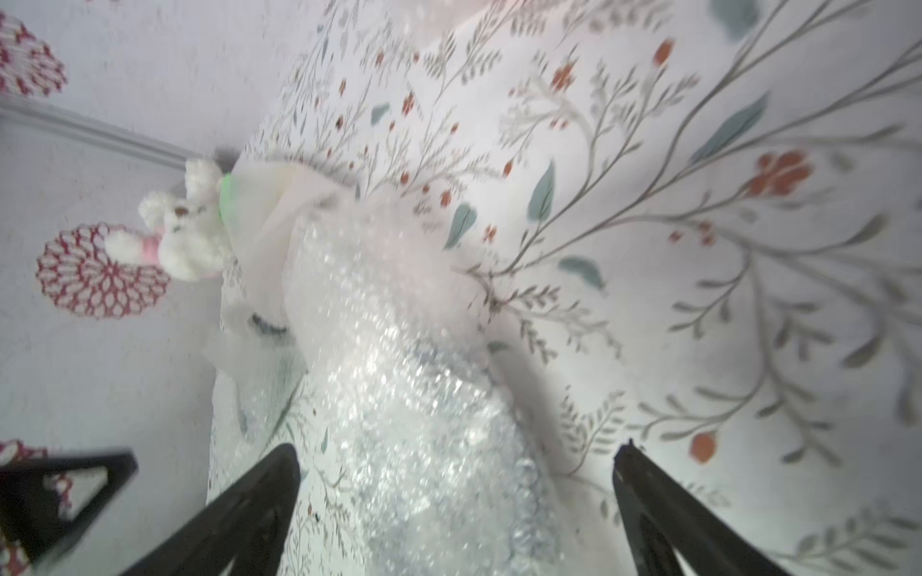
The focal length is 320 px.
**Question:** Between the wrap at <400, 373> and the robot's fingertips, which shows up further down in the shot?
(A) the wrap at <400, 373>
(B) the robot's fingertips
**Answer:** (B) the robot's fingertips

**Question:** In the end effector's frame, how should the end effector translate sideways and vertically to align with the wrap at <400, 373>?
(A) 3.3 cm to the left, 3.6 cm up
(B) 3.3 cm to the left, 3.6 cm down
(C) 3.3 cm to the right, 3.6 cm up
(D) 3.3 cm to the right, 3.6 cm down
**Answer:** (B) 3.3 cm to the left, 3.6 cm down

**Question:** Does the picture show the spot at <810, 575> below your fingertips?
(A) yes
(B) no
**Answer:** (A) yes

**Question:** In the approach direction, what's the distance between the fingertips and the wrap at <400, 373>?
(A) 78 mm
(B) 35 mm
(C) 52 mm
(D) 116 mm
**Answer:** (A) 78 mm

